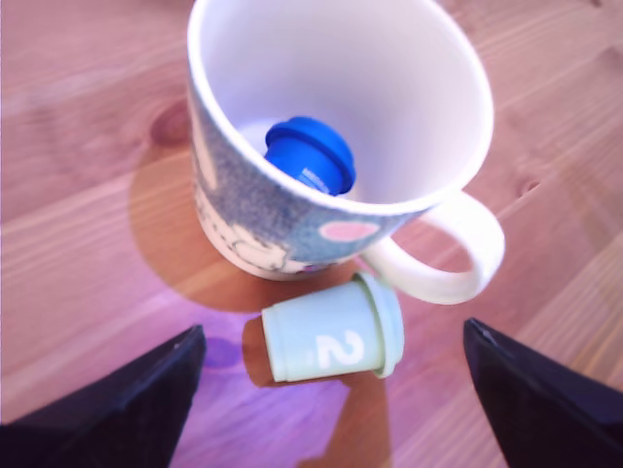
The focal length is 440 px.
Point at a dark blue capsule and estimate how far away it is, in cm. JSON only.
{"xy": [309, 156], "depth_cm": 14.7}
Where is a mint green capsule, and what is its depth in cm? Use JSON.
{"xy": [331, 341], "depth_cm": 14.1}
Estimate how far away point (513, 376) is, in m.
0.098
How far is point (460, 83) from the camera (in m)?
0.130
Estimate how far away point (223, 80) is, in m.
0.143
